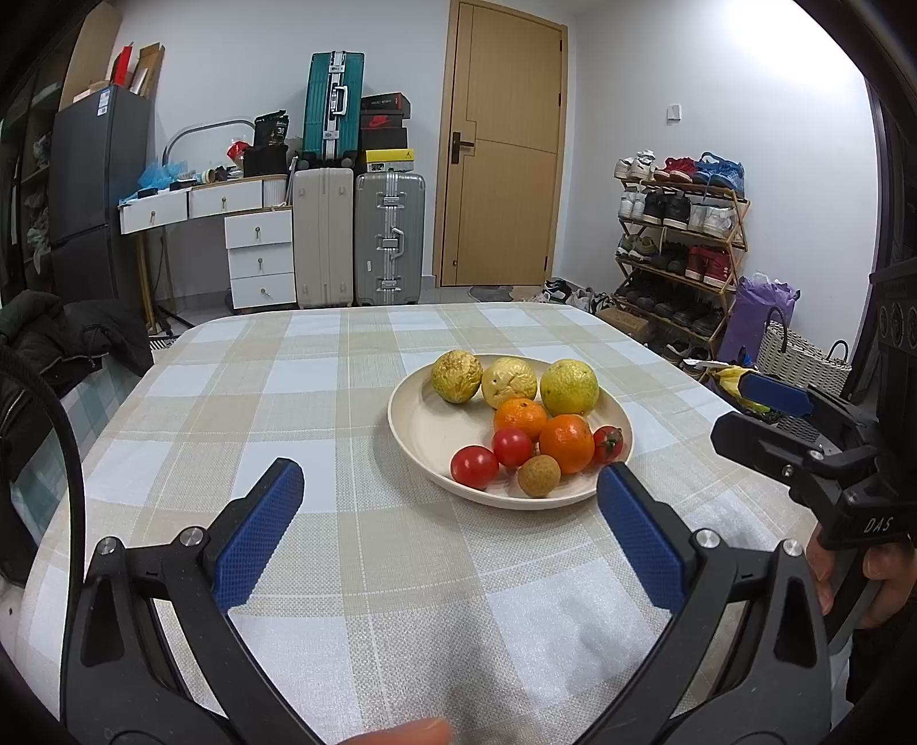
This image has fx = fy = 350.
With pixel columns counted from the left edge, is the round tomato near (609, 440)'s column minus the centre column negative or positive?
positive
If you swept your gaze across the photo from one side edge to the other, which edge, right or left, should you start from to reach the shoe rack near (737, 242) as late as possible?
left
